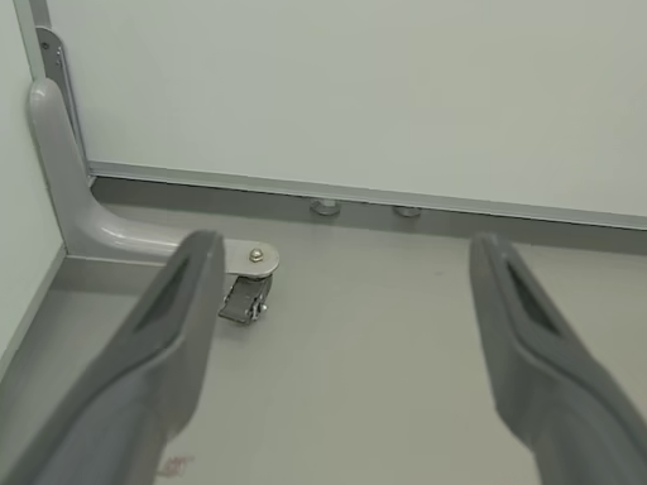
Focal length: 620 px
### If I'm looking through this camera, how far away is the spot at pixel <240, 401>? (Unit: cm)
59.5 centimeters

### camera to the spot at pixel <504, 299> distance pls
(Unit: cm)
9.2 centimeters

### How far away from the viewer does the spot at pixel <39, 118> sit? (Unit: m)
0.495 meters

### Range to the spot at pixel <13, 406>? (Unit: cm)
57.2 centimeters

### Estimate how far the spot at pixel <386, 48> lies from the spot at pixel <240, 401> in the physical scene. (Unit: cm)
36.9 centimeters

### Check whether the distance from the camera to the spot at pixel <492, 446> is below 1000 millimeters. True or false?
true

